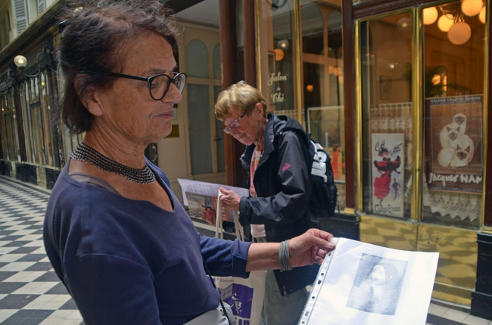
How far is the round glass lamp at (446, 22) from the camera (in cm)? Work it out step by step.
Edges: (445, 14), (445, 32)
Physical size ≈ 17.3 cm
Size in pixels = 32 − 14 = 18 px
Focal length ≈ 360 px
Distance = focal length × physical size ÷ size in pixels = 360 × 17.3 ÷ 18 = 346.0 cm
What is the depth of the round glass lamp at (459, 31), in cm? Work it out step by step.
Edges: (447, 33), (471, 33)
Physical size ≈ 23.0 cm
Size in pixels = 471 − 447 = 24 px
Distance = focal length × physical size ÷ size in pixels = 360 × 23.0 ÷ 24 = 345.0 cm
